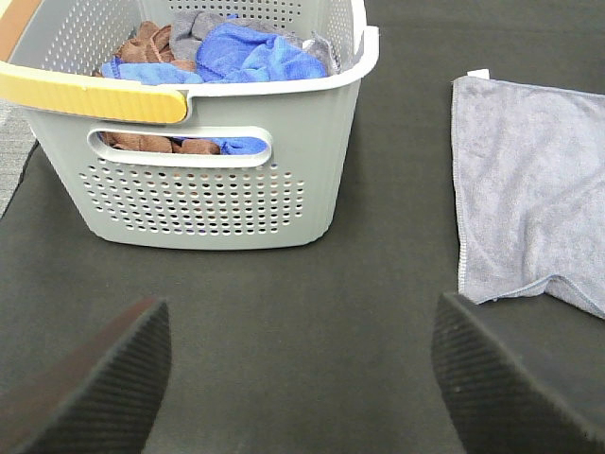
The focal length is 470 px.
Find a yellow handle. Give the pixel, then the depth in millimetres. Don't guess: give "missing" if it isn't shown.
(95, 95), 273 mm

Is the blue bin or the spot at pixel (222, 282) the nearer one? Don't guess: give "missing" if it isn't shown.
missing

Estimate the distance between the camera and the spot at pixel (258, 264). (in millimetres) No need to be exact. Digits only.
423

